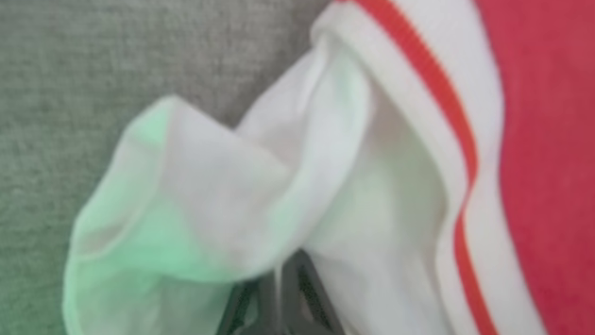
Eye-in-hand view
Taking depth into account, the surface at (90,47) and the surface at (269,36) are 2.9cm apart.
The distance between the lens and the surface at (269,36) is 7.9cm.
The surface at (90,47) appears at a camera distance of 7.1cm.
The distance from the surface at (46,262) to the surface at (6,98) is 2.6cm.
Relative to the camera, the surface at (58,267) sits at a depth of 7.2cm.
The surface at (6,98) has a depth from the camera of 6.8cm.
